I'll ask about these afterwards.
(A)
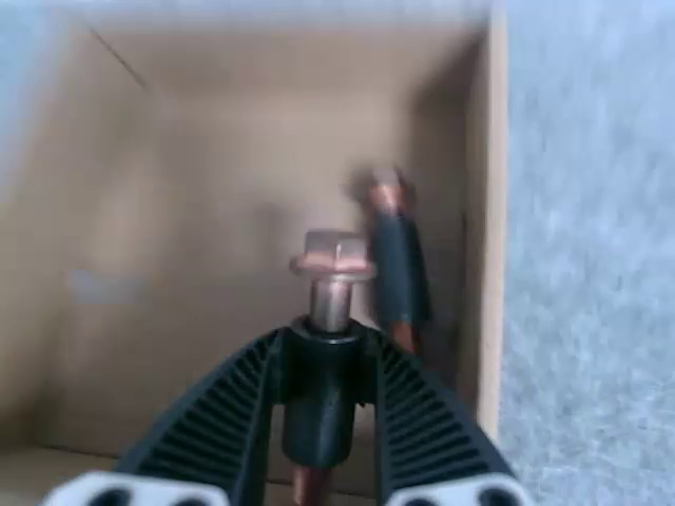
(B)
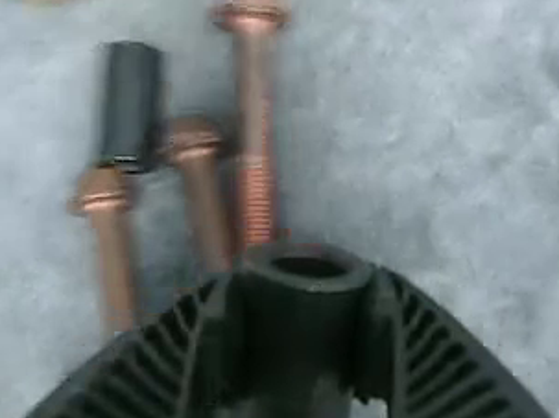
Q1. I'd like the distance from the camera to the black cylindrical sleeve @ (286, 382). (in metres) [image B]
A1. It's roughly 0.127 m from the lens.

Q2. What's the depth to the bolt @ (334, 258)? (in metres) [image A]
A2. About 0.113 m.

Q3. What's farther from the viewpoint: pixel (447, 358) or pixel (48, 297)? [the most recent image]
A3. The more distant is pixel (48, 297).

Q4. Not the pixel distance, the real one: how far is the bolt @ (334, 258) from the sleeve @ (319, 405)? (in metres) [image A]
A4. My estimate is 0.036 m.

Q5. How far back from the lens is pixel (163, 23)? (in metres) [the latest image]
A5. I'd say 0.245 m.

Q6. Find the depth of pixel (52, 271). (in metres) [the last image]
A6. I'd say 0.250 m.

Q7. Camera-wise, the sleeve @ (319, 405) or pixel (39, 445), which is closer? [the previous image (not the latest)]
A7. The sleeve @ (319, 405) is closer to the camera.

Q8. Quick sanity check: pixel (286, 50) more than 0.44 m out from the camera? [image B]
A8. no

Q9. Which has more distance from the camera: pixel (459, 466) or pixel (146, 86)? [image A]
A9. I'd go with pixel (146, 86).

